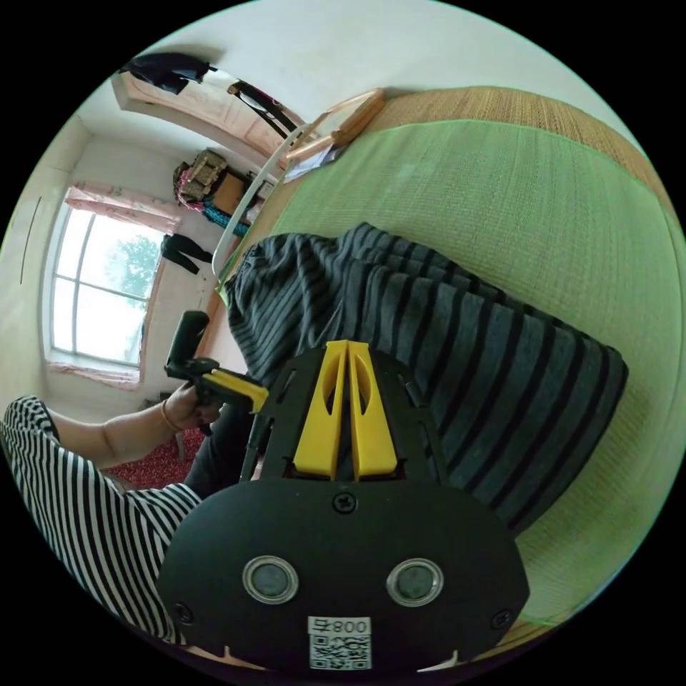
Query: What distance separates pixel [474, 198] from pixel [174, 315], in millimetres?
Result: 3299 mm
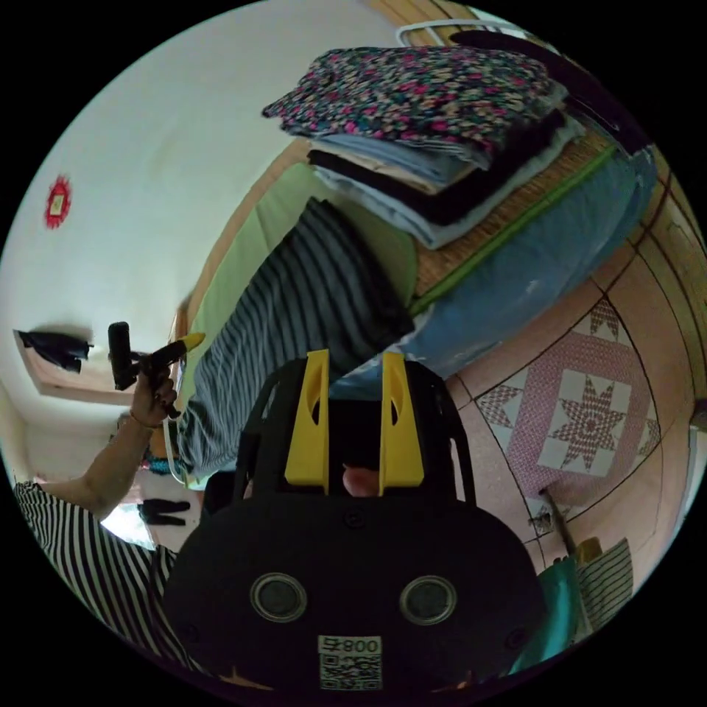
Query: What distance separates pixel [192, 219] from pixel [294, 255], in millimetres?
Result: 837 mm
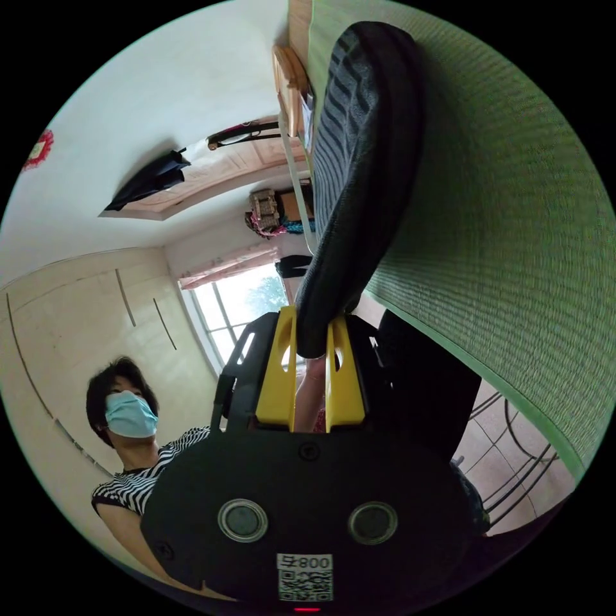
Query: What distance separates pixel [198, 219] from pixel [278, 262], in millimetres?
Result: 1403 mm
